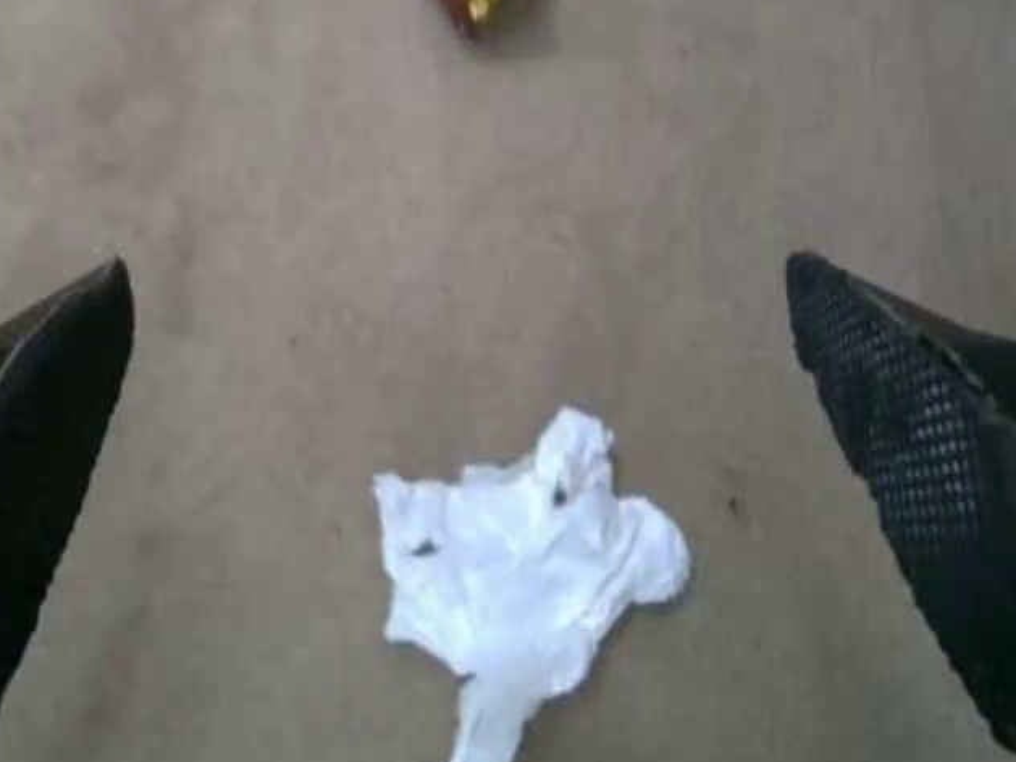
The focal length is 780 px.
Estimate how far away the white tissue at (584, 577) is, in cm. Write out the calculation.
Actual size ≈ 9.9 cm
Edge pixels: (400, 643), (686, 542)
Size in pixels = √((686 − 400)² + (643 − 542)²) = 303 px
Depth = focal length × actual size ÷ size in pixels = 780 × 9.9 ÷ 303 = 25.5 cm
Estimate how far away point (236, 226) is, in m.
0.332
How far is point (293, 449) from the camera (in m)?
0.295
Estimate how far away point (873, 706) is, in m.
0.247
